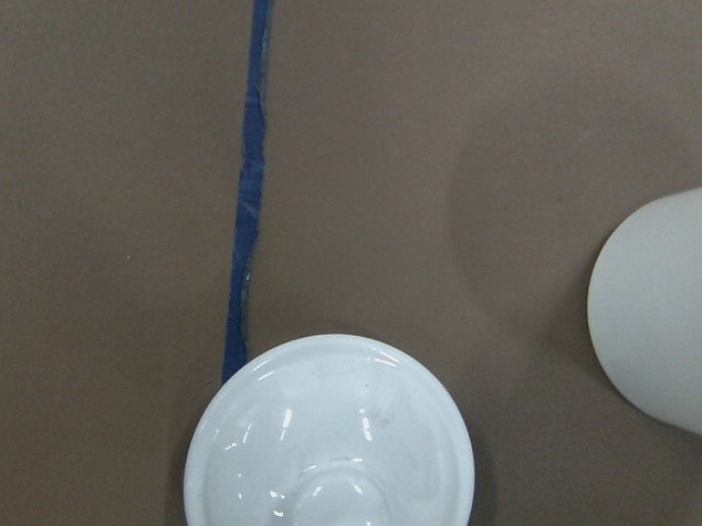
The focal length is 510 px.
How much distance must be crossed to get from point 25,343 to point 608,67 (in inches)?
10.37

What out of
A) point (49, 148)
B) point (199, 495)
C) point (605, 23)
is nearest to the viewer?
point (199, 495)

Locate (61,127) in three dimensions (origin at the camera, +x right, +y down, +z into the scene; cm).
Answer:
(-11.3, -5.3, 20.0)

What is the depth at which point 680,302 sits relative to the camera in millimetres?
165

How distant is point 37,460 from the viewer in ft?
0.633

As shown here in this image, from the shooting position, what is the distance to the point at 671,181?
223mm

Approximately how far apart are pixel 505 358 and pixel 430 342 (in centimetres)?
3.2

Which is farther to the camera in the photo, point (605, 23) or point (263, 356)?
point (605, 23)

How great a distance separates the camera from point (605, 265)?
0.209 metres

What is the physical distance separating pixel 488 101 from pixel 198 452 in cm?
17.9

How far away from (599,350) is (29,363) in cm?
22.4

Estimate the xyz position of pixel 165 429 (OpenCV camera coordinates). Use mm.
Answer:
(-71, 64, 198)

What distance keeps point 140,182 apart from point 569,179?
176 mm

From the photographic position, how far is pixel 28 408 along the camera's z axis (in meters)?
0.194

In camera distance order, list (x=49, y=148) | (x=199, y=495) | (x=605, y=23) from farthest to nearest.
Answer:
(x=605, y=23) → (x=49, y=148) → (x=199, y=495)

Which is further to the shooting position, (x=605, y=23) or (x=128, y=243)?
(x=605, y=23)

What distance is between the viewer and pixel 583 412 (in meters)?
0.214

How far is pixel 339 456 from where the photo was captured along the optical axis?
0.184 meters

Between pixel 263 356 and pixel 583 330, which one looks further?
pixel 583 330

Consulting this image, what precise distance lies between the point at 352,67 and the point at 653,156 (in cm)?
13.6

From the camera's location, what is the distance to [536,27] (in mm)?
220

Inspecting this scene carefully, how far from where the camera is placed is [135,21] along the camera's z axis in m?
0.205

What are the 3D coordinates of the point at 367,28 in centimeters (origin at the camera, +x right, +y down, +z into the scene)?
(0.7, -9.7, 21.3)
